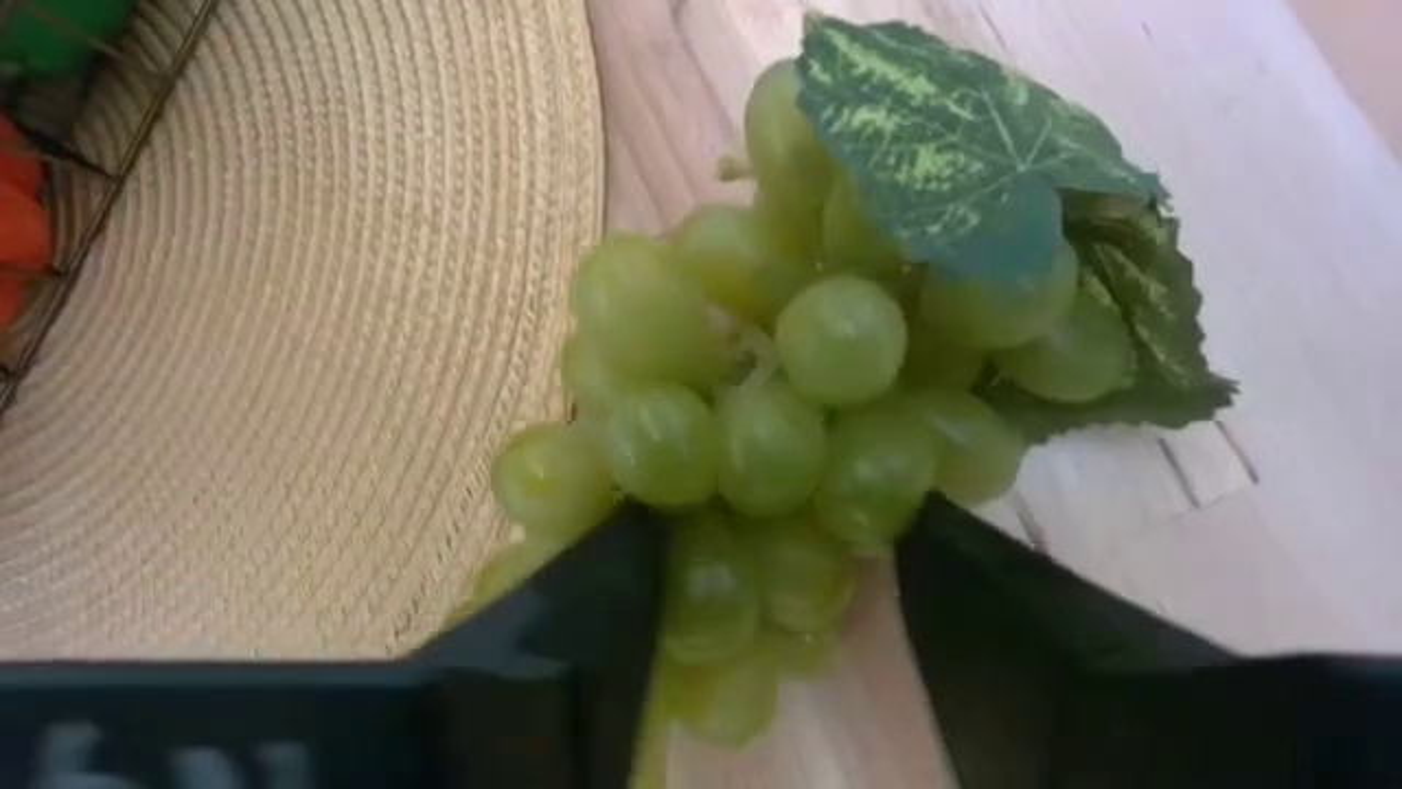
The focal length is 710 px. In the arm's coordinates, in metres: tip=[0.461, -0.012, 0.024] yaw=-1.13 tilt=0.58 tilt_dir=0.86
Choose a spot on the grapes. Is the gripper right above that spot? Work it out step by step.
Grapes: at (811, 417)
Spot straight below the gripper: (777, 521)
Offset right in the image ≈ 0.007 m
Offset up in the image ≈ 0.013 m
Image right, in the arm's axes = (cos(yaw), sin(yaw)) = (cos(-1.13), sin(-1.13)) = (0.427, -0.904)
Image up, in the arm's axes = (-sin(yaw), cos(yaw)) = (0.904, 0.427)
Move = offset right · image right + offset up · image up = 0.007 · (0.427, -0.904) + 0.013 · (0.904, 0.427) = (0.015, -0.001) m
Target = tip + move = (0.461, -0.012) + (0.015, -0.001) = (0.476, -0.013) m
Distance to move = √(0.015² + (-0.001)²) = 0.015 m
Lined up (within 0.02 m)? 0.015 < 0.02, so yes
